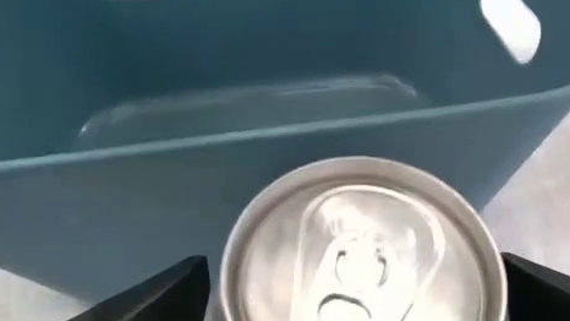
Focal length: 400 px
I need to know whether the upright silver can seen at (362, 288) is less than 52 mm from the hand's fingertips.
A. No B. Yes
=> B
